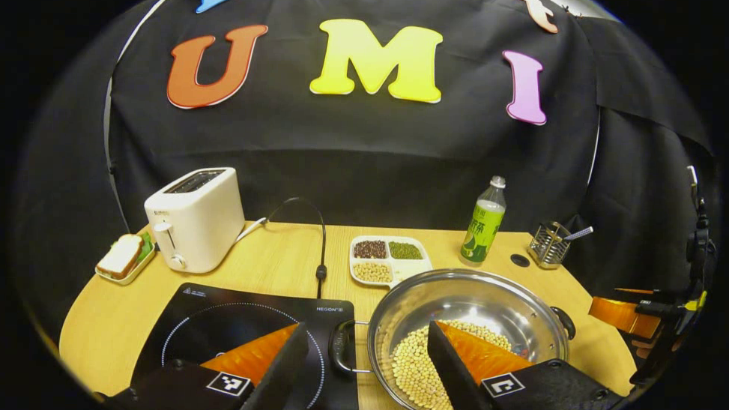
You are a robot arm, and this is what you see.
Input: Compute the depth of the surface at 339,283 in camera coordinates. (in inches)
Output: About 14.7 inches
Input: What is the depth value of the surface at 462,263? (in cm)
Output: About 43.7 centimeters
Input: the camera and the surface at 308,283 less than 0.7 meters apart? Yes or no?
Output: Yes
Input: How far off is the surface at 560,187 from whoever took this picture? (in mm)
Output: About 588 millimeters
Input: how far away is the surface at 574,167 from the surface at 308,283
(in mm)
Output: About 856 millimeters
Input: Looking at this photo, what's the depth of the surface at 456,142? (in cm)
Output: About 58.7 centimeters
